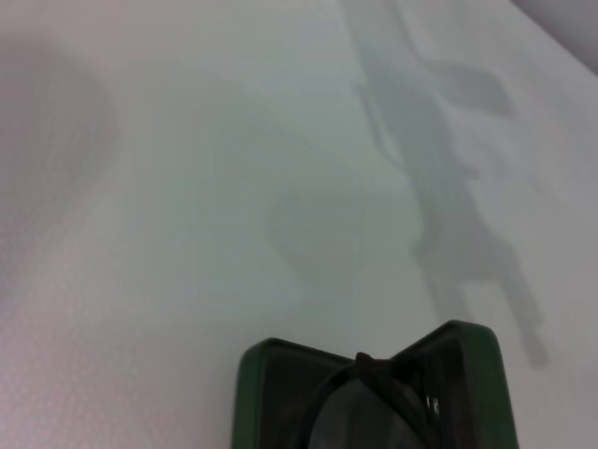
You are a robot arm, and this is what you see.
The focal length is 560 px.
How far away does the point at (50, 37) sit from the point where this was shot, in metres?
0.267
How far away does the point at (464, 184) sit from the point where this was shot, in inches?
15.1
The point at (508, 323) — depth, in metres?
0.343
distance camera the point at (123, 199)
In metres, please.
0.249
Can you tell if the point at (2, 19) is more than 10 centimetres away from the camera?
yes
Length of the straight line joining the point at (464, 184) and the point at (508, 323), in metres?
0.097
